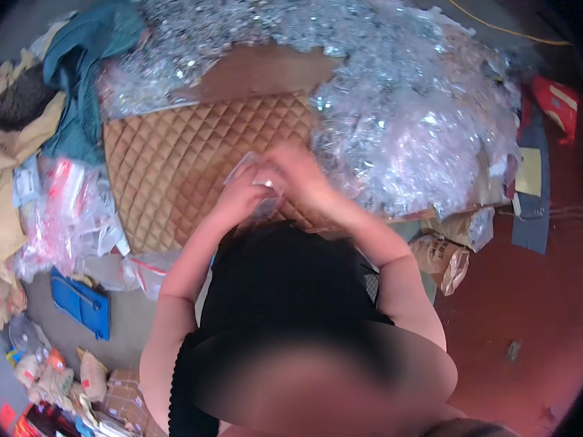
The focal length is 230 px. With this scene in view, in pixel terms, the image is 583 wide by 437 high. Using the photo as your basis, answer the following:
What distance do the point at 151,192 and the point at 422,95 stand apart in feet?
2.998

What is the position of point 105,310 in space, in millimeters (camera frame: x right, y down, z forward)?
(-1444, 717, 1189)

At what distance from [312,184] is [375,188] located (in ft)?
1.195

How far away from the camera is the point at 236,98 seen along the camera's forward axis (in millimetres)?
577

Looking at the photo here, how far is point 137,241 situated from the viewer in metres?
0.577

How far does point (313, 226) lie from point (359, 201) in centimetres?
16.1

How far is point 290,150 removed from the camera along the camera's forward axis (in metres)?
0.341

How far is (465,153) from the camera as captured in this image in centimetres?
65.8

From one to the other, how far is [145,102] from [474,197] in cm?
133.9

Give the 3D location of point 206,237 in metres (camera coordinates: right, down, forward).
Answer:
(-0.150, 0.034, 0.377)

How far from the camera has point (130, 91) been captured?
446 mm

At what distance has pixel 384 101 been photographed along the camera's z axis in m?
0.564

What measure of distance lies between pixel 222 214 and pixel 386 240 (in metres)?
0.302

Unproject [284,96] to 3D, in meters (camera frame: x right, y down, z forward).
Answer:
(-0.017, -0.366, 0.603)

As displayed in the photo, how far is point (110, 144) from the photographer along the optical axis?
43.3 cm

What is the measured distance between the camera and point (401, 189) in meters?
0.646

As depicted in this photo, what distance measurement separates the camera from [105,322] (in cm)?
120.1
